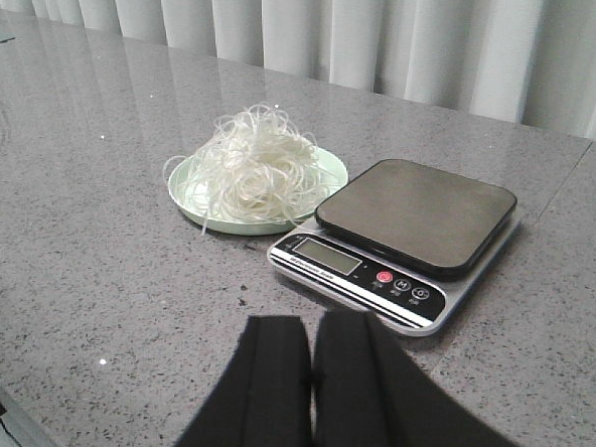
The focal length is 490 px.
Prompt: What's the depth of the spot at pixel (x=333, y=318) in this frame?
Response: approximately 0.106 m

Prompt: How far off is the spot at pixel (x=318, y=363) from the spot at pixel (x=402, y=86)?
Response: approximately 0.741 m

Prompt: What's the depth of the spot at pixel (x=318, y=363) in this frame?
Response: approximately 0.093 m

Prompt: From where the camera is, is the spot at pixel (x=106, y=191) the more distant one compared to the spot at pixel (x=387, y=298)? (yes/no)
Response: yes

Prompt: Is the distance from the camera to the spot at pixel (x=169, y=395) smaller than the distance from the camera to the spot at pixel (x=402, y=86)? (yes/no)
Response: yes

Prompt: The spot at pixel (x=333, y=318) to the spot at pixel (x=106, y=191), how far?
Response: approximately 0.469 m

